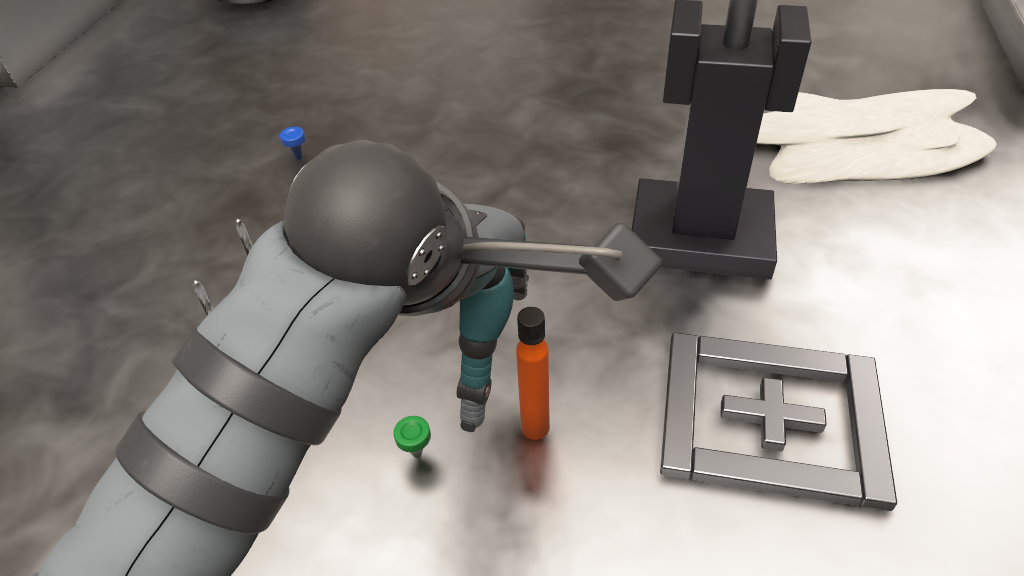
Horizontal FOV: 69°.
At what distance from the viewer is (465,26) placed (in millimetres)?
1035

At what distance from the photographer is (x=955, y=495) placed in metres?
0.529

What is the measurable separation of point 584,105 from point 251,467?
2.313ft

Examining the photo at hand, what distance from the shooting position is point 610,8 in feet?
3.454

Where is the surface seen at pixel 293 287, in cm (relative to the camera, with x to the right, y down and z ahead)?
(-7.9, 0.0, 27.2)

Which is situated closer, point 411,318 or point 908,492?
point 908,492

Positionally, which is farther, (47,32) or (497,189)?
(47,32)

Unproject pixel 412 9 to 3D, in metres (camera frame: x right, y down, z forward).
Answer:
(-0.142, -0.399, 1.078)

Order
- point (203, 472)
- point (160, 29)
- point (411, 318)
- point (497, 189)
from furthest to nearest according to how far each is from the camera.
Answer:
point (160, 29)
point (497, 189)
point (411, 318)
point (203, 472)

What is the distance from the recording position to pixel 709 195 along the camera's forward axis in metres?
0.650

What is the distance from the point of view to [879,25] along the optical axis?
0.987m

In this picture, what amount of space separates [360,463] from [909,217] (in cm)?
56.1

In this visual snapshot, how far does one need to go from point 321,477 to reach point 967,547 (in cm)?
45.1

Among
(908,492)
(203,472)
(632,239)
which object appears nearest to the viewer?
(203,472)

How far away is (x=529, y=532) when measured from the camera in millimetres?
524

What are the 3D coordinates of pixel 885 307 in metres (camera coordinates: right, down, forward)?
(0.323, 0.017, 0.651)

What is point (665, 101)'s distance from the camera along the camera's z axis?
0.596 m

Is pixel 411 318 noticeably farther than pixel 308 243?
Yes

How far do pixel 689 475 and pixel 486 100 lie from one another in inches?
21.09

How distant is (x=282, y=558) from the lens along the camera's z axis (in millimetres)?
519

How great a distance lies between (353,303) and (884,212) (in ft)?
2.064

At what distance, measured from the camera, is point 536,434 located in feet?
1.861

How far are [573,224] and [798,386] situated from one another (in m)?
0.262
